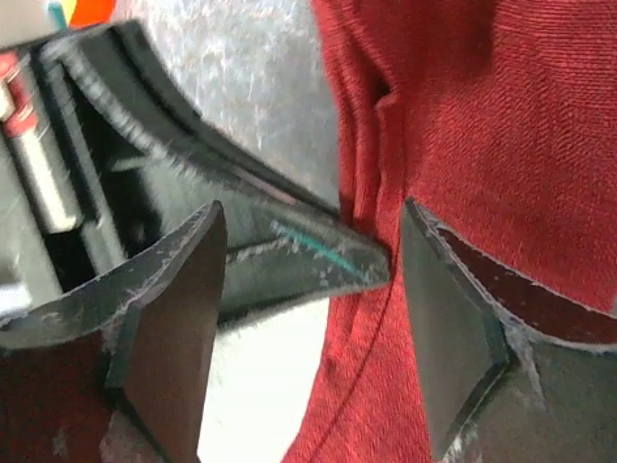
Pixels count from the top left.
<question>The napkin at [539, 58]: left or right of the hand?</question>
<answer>From what I can see, right.</answer>
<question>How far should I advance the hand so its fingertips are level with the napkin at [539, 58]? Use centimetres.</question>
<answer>Around 2.8 cm to go.</answer>
